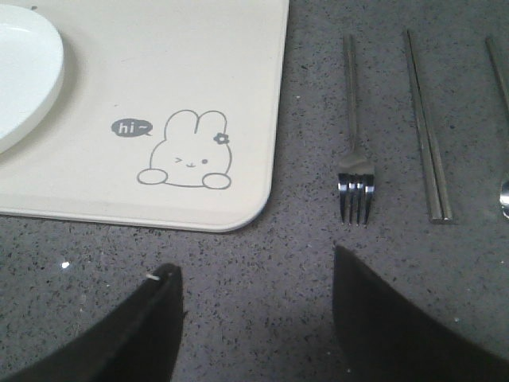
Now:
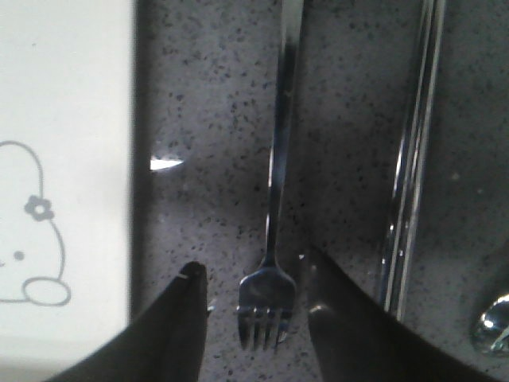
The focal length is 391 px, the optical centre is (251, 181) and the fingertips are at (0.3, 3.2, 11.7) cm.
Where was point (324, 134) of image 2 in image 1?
[373, 109]
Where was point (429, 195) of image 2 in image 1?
[440, 134]
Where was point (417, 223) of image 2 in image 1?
[437, 143]
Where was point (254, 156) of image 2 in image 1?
[338, 118]
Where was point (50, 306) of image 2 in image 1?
[217, 189]
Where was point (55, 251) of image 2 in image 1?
[226, 158]
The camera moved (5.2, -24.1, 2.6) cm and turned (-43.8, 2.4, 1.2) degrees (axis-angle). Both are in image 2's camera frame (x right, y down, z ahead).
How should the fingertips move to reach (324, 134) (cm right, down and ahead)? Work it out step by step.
Match in image 1: (373, 109)
Lens distortion: small
Without the rotation = (373, 109) rotated by (43.8, -2.4, -1.2) degrees = (423, -360)
Shift in y = -360 - 134 = -494 px
Pixels from centre = -360 - 181 = -541 px
Depth = (focal length × move down - pixels from centre × move ahead) / shift = (391 × (-24.1) - (-541) × 2.6) / (-494) = (-9423.1 - (-1406.6)) / (-494) = -8016.5 / (-494) = 16.2 cm
Right of the camera = (x - centre x) × depth / focal length = (324 - 251) × 16.2 / 391 = 3.0 cm
Down from the camera = (y - centre y) × depth / focal length = (134 - 181) × 16.2 / 391 = -1.9 cm
Offset = (right, down, depth) - fingertips = (3.0, -1.9, 16.2) - (0.3, 3.2, 11.7) = (2.7, -5.1, 4.5) cm
Between the fingers? no
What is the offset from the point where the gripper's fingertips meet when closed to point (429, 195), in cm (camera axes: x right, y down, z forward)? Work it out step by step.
Match in image 1: (440, 134)
Lens distortion: small
Without the rotation = (440, 134) rotated by (43.8, -2.4, -1.2) degrees = (513, -295)
Shift in y = -295 - 195 = -490 px
Pixels from centre = -295 - 181 = -476 px
Depth = (focal length × move down - pixels from centre × move ahead) / shift = (391 × (-24.1) - (-476) × 2.6) / (-490) = (-9423.1 - (-1237.6)) / (-490) = -8185.5 / (-490) = 16.7 cm
Right of the camera = (x - centre x) × depth / focal length = (429 - 251) × 16.7 / 391 = 7.6 cm
Down from the camera = (y - centre y) × depth / focal length = (195 - 181) × 16.7 / 391 = 0.6 cm
Offset = (right, down, depth) - fingertips = (7.6, 0.6, 16.7) - (0.3, 3.2, 11.7) = (7.3, -2.6, 5.0) cm
Between the fingers? no
